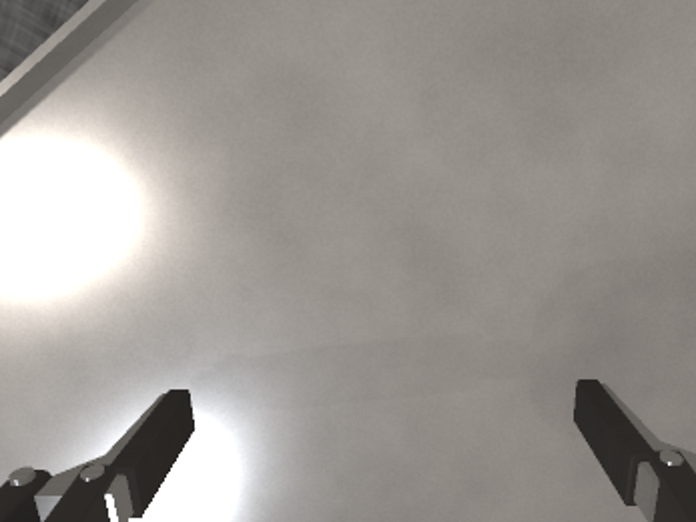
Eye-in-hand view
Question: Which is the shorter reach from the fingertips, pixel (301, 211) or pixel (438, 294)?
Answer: Should be pixel (438, 294).

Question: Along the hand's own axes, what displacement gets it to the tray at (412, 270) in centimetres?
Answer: 0.8 cm right, 3.8 cm up and 0.9 cm forward, relative to the hand.

